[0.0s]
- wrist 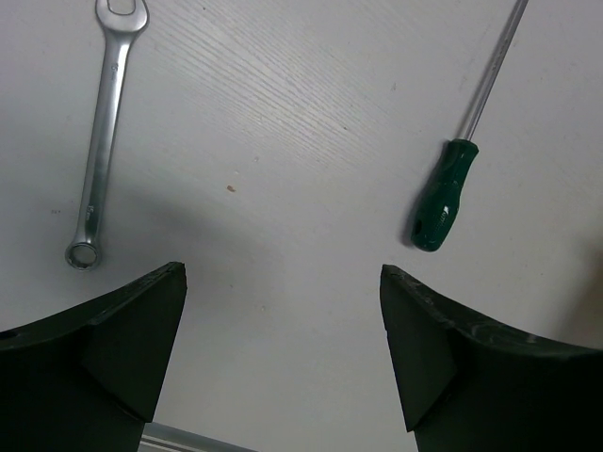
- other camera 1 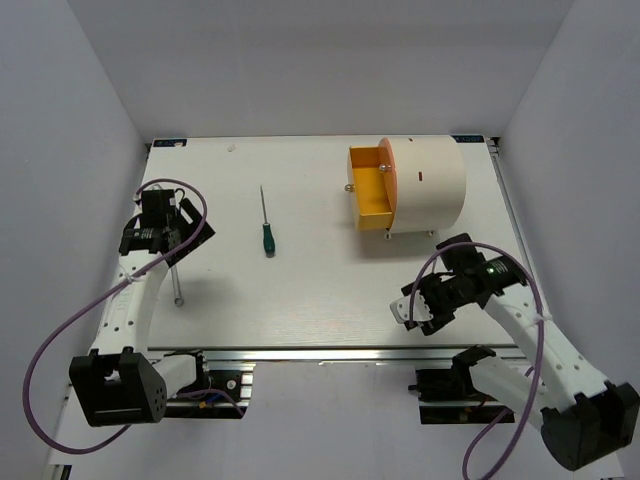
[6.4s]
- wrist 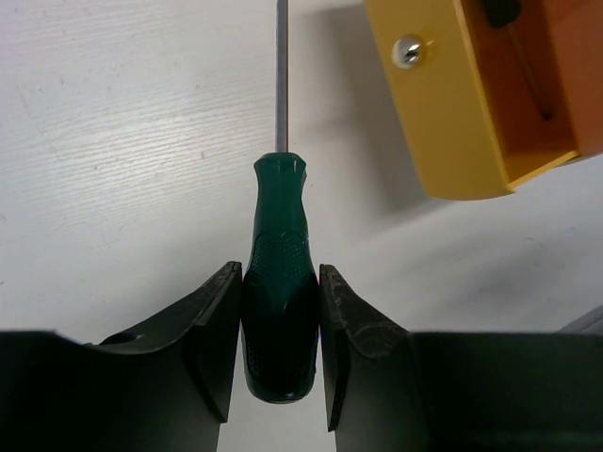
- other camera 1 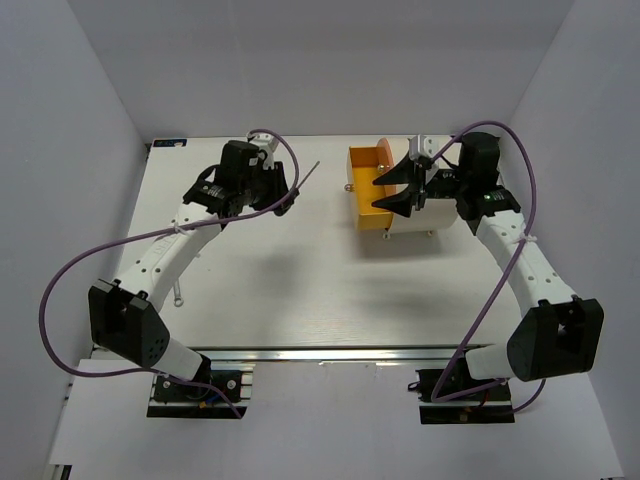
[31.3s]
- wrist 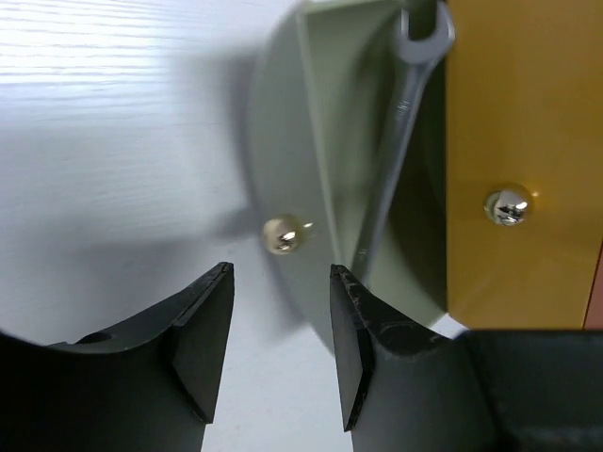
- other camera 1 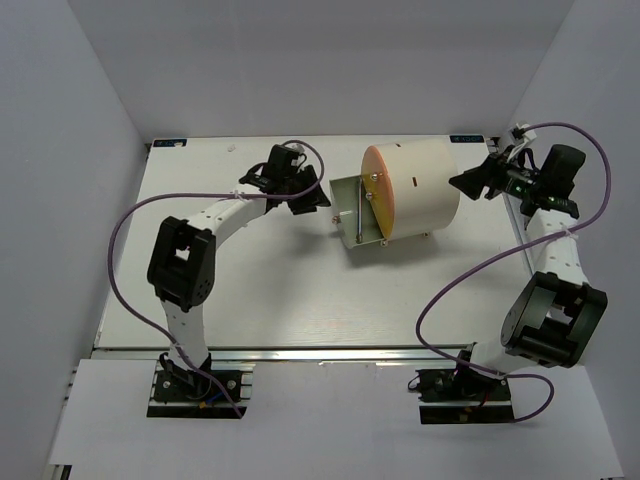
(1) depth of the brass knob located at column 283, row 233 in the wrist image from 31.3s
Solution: About 201 mm.
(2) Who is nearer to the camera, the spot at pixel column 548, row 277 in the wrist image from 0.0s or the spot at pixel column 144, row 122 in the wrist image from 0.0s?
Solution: The spot at pixel column 144, row 122 in the wrist image from 0.0s is the nearer one.
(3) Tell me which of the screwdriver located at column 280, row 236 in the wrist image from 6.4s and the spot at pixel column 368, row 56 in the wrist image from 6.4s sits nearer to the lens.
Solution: The screwdriver located at column 280, row 236 in the wrist image from 6.4s, by the look of it.
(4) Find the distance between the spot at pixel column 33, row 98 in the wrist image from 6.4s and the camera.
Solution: Depth: 294 mm.
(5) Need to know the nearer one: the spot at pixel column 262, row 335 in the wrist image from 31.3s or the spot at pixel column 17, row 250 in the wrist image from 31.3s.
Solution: The spot at pixel column 17, row 250 in the wrist image from 31.3s, by the look of it.
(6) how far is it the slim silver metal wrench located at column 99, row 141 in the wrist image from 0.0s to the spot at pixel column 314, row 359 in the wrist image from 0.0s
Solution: That's roughly 251 mm.
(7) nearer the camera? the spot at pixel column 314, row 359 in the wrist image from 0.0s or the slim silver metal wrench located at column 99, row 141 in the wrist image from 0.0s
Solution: Should be the slim silver metal wrench located at column 99, row 141 in the wrist image from 0.0s.
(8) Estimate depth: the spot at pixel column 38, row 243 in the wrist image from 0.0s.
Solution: Maybe 252 mm.
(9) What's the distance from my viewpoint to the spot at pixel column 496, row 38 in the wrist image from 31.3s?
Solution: Somewhere near 170 mm.
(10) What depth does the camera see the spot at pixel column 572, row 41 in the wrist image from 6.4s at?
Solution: It's 235 mm away.
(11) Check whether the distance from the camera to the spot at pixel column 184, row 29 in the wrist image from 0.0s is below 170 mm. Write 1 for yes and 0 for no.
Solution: 0
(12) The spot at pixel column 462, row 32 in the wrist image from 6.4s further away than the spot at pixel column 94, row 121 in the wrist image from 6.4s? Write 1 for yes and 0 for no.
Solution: 0
